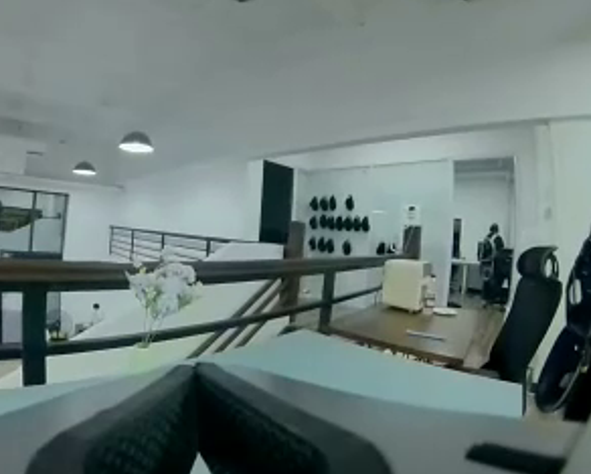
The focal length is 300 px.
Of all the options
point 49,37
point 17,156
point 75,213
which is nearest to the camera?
point 49,37

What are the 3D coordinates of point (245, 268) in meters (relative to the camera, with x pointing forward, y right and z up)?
(1.190, -0.188, -0.124)

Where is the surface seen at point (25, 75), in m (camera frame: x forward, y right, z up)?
(3.016, -3.942, 2.498)

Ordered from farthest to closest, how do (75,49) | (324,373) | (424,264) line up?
(75,49) → (424,264) → (324,373)

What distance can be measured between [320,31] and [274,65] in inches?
28.75

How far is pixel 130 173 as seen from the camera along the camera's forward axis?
19.059 ft

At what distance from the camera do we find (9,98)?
3.372 meters

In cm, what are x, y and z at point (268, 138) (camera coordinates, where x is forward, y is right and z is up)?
(380.7, -30.7, 124.7)

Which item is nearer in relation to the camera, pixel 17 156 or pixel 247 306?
pixel 247 306

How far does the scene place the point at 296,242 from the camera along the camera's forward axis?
4.018m

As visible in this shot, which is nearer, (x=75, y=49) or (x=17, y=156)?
(x=75, y=49)

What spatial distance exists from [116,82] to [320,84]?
10.306ft

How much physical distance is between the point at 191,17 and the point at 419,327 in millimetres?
3612

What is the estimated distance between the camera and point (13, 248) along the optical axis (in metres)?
4.679

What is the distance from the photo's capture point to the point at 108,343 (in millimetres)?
761

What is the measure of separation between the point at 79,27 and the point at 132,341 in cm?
384.7

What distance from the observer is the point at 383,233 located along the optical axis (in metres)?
5.104

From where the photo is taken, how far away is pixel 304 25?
321.3cm

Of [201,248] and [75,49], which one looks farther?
[201,248]

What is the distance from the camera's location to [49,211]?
513.3cm

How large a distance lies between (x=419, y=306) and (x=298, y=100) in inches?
106.69

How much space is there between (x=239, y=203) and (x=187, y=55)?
237.0 centimetres

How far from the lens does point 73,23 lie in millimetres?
2407
